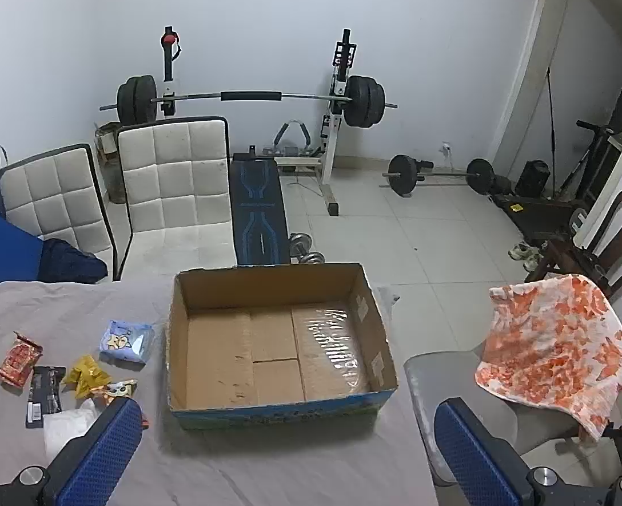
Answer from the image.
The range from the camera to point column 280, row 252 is six feet.
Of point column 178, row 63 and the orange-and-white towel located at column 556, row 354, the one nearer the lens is the orange-and-white towel located at column 556, row 354.
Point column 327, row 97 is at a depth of six feet.
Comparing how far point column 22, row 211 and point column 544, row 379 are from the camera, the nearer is point column 544, row 379.
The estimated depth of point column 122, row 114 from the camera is five feet.
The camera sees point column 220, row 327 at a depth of two feet.
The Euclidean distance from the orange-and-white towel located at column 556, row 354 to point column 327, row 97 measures six feet.
